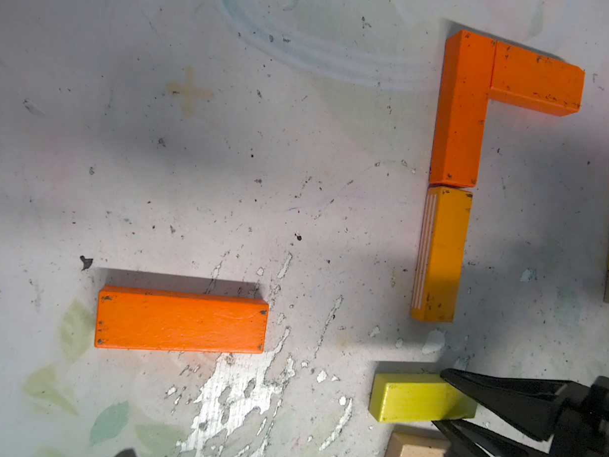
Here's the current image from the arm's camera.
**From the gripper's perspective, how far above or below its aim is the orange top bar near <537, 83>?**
Looks like 0.087 metres up.

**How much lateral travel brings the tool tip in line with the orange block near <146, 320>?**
0.075 metres to the left or so.

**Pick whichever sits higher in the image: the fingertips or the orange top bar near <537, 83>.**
In the image, the orange top bar near <537, 83> appears higher than the fingertips.

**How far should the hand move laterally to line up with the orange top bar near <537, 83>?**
0.173 metres to the right, more or less.

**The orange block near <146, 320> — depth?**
It's roughly 0.176 metres from the lens.

